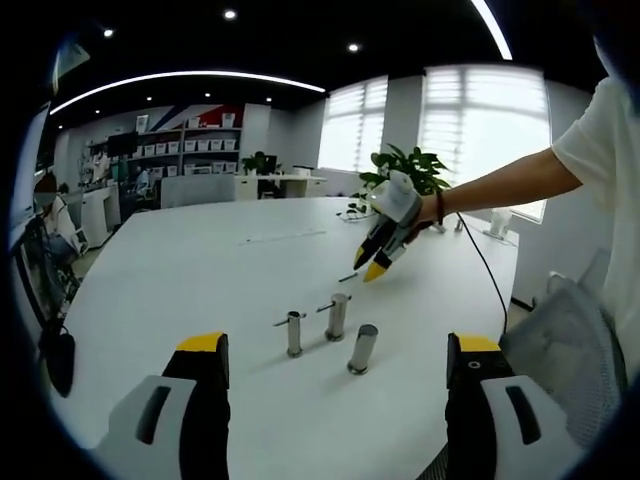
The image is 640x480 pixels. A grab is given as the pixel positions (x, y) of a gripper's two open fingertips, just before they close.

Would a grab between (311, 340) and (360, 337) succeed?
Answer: No

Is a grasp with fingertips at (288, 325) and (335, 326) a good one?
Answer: No

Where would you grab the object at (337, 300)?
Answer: [[310, 317], [354, 317]]

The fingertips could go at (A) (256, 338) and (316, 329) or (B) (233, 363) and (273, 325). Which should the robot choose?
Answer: A

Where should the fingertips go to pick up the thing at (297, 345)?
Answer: [[264, 339], [310, 333]]

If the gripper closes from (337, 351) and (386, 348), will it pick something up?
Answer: Yes

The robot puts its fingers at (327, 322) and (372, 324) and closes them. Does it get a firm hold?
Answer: No

